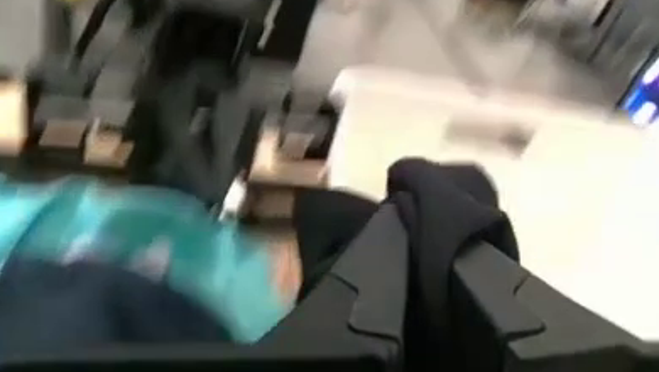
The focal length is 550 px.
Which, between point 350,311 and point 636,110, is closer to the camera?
point 350,311

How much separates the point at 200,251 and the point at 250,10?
22.0 centimetres

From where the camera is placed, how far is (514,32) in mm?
3671

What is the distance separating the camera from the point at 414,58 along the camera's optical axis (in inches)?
116.92

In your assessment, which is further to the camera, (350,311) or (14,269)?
(14,269)

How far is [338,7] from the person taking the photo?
3.182 meters

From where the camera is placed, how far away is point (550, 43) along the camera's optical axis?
3.706 meters

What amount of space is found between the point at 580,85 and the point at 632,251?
324.0 centimetres

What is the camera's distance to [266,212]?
1.972 feet

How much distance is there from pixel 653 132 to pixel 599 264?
133 millimetres

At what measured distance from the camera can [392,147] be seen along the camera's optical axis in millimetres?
484

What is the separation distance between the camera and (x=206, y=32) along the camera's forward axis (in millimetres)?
316

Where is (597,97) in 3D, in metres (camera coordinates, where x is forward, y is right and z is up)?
(3.261, 1.671, 0.551)

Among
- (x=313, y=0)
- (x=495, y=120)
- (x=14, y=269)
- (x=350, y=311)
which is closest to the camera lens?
(x=350, y=311)

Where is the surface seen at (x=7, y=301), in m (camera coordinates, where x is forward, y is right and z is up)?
(0.295, -0.167, -0.060)

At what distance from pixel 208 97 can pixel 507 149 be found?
0.284 meters

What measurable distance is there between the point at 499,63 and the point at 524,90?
27.4 cm

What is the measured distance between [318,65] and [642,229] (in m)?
2.279

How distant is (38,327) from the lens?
0.287m

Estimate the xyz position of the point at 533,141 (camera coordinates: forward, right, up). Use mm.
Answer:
(480, 184, 40)

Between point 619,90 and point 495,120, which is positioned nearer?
point 495,120

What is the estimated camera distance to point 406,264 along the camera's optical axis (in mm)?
80

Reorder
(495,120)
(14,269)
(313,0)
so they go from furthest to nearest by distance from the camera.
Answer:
(313,0) > (495,120) > (14,269)
